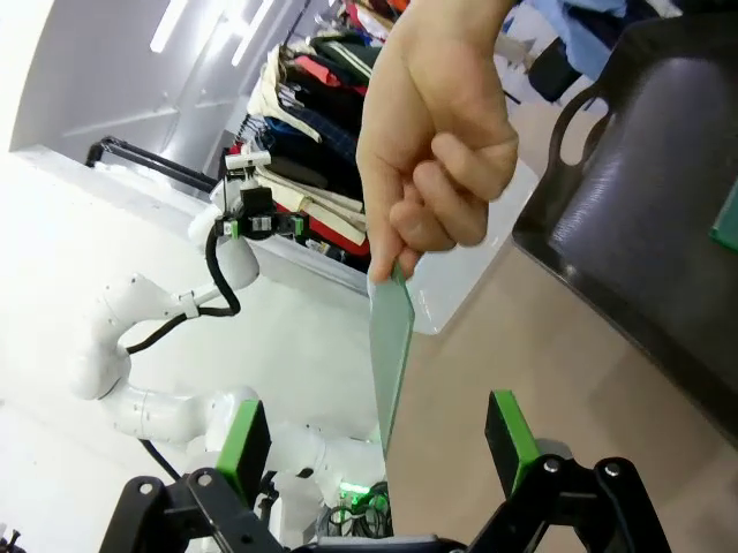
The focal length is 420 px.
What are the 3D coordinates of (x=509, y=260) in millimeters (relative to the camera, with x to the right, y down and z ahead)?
(188, -35, 540)

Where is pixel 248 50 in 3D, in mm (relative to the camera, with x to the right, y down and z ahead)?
(-1648, -3216, 4845)

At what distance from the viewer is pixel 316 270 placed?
211.0 centimetres

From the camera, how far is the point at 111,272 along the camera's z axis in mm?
1744

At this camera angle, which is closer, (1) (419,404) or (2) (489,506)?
(2) (489,506)

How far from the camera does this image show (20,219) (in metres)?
1.575

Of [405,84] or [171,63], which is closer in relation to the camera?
[405,84]

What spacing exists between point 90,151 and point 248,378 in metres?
1.465

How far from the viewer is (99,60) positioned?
71.96 inches

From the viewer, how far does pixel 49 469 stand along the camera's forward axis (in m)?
2.033

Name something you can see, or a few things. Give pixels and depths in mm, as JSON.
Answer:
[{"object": "white wall", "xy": [69, 195], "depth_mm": 1559}]

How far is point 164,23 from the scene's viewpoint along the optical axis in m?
2.319

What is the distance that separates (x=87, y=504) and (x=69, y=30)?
285.1cm

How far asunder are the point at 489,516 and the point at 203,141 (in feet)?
18.212

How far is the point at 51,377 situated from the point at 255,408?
2.759 meters

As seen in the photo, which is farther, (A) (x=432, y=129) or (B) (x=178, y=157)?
(B) (x=178, y=157)

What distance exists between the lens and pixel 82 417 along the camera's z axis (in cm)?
218.5

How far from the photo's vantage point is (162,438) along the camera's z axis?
748mm
